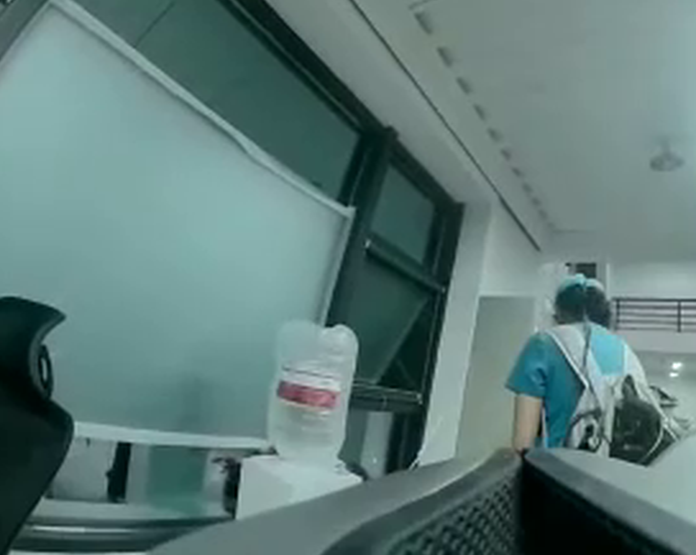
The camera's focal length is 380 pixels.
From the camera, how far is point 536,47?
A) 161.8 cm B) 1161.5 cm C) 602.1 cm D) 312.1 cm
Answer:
A)
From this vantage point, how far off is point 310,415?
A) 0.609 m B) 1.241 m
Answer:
B)
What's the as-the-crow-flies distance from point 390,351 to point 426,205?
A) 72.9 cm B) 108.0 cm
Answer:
B)
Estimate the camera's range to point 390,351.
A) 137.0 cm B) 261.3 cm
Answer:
B)
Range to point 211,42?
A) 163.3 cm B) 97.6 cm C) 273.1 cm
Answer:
A)
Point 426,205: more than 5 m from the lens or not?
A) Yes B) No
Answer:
B)
